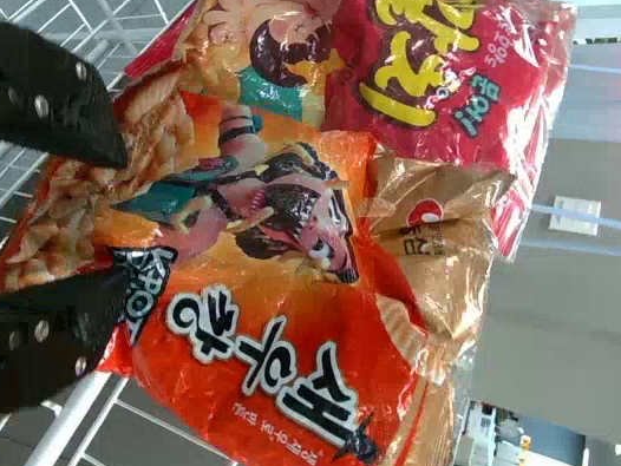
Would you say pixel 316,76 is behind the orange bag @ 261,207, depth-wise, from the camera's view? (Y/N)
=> Y
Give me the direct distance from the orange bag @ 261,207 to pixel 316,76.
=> The distance from the orange bag @ 261,207 to pixel 316,76 is 9.6 centimetres.
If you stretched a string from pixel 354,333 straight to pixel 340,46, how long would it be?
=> A straight line from pixel 354,333 to pixel 340,46 would be 14.2 centimetres long.
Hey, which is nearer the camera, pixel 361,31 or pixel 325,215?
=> Between pixel 361,31 and pixel 325,215, the one closer to the camera is pixel 325,215.
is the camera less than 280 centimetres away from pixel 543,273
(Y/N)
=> Y
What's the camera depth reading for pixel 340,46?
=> Pixel 340,46 sits 22.8 centimetres from the camera.
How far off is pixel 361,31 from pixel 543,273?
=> The real-world distance between pixel 543,273 and pixel 361,31 is approximately 124.4 centimetres.
